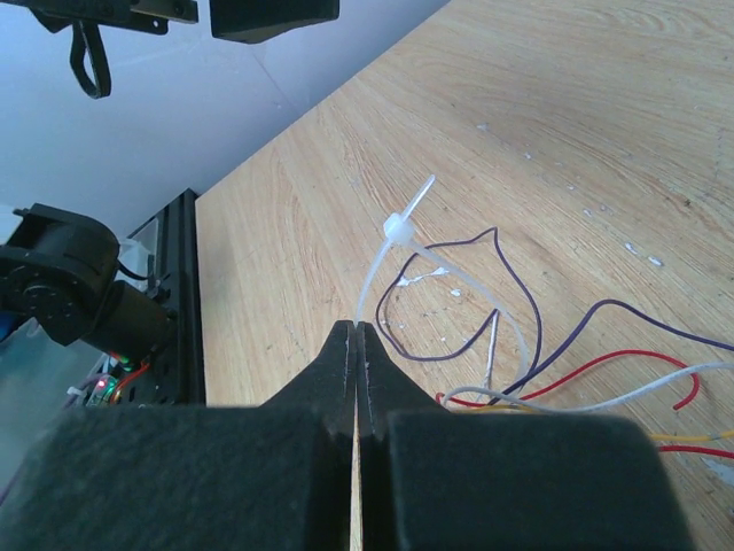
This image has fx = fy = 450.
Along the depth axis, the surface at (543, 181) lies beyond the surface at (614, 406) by 4.2in.
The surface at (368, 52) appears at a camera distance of 25.7in.
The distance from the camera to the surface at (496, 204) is 12.6in.
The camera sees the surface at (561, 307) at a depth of 9.7in.
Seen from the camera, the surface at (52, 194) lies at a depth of 24.4in.
